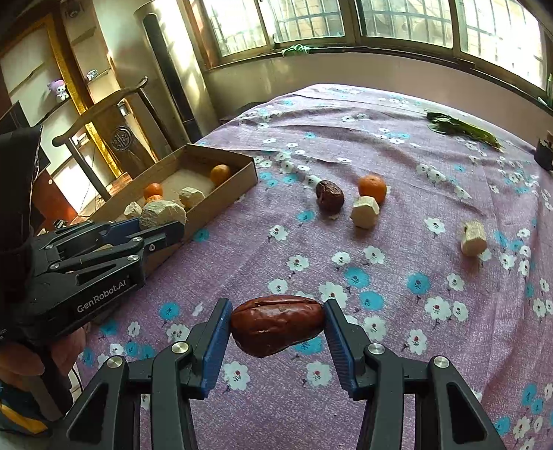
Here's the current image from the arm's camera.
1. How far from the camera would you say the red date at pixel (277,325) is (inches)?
3.8
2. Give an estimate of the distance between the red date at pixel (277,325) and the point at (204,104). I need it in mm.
2073
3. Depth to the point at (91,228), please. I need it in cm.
14.6
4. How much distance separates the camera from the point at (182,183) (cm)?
37.7
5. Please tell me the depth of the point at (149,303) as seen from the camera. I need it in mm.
218
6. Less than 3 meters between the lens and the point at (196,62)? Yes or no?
Yes
